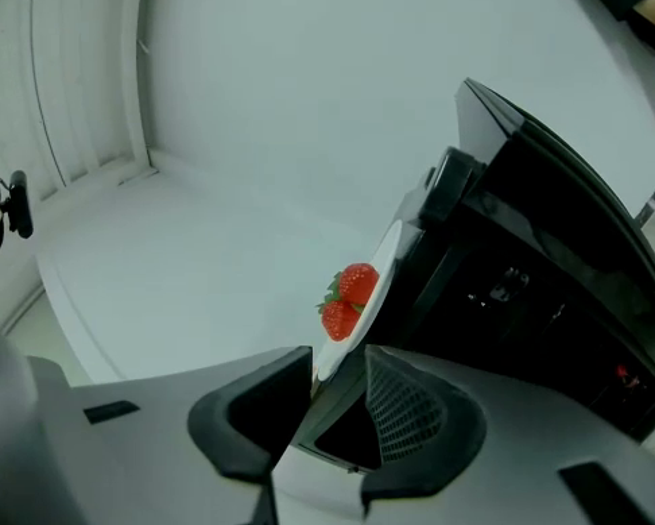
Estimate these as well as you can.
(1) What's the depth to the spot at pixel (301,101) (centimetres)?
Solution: approx. 60.7 cm
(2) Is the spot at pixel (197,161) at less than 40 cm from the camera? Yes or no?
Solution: no
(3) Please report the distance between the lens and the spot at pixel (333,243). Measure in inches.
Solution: approx. 37.5 in
